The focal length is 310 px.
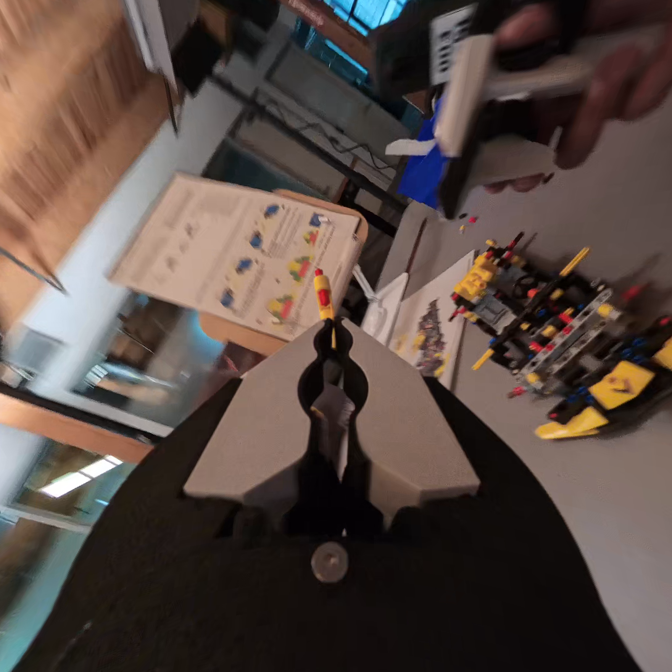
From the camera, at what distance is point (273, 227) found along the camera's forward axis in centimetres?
62.2

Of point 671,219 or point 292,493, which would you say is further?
point 671,219

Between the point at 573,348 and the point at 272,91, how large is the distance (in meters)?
5.80

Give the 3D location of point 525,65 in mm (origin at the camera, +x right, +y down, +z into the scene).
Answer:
(93, -131, 155)

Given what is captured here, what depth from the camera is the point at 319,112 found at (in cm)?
485.7

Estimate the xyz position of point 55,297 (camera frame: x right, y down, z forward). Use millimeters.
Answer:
(-2994, -396, 3313)

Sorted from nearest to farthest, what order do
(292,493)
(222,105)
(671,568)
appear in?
(292,493)
(671,568)
(222,105)

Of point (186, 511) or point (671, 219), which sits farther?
point (671, 219)

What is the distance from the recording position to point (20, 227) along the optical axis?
3.15 meters

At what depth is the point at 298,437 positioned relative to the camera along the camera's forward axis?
7.5 cm

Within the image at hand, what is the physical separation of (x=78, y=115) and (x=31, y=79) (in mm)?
622

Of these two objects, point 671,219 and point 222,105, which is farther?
point 222,105

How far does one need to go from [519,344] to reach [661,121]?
220 mm

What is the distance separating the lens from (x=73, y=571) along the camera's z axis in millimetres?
50

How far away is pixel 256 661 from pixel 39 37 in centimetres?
427.4

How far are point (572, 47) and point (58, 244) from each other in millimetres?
4559

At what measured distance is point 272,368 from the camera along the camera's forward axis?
0.10m

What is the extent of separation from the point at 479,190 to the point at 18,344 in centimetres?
426.1

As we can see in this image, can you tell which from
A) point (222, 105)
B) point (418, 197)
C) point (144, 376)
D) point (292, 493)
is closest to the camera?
point (292, 493)

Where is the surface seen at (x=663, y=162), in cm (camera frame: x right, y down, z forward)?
(25.5, -13.5, 24.5)

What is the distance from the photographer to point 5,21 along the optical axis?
2376mm

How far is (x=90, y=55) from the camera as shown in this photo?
273.3cm

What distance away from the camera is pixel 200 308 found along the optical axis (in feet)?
1.87
